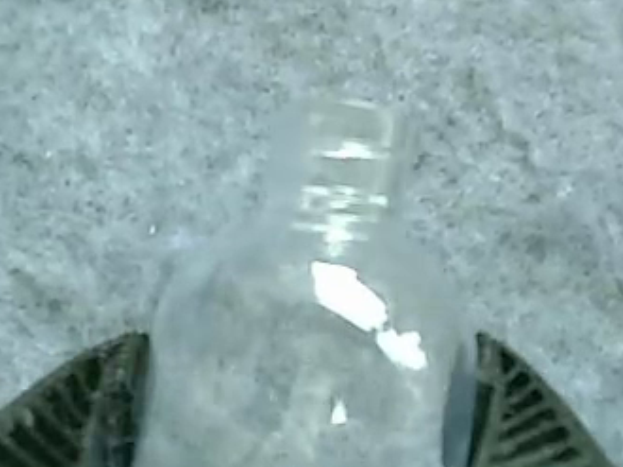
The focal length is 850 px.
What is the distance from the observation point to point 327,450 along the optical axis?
0.440 ft

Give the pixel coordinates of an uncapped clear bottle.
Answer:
[335,210]

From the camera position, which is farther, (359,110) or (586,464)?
(359,110)

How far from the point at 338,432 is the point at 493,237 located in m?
0.057

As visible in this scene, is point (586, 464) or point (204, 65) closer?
point (586, 464)

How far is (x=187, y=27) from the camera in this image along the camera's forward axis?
173 millimetres

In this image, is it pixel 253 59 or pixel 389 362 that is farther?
pixel 253 59

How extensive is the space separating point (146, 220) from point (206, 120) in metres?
0.024

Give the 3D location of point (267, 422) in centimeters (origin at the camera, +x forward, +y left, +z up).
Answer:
(13.3, 0.7, -2.9)

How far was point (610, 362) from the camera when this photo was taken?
0.167m

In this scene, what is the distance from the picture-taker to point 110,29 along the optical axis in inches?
6.69

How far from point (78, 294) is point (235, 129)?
4.5 centimetres

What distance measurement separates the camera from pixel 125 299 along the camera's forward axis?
153 mm

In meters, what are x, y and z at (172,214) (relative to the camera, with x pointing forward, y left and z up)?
(0.160, 0.026, 0.004)

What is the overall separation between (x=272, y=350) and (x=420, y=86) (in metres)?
0.072

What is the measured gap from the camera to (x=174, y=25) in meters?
0.173

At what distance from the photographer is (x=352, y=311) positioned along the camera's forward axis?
0.456 ft

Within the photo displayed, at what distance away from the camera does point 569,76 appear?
0.613 ft
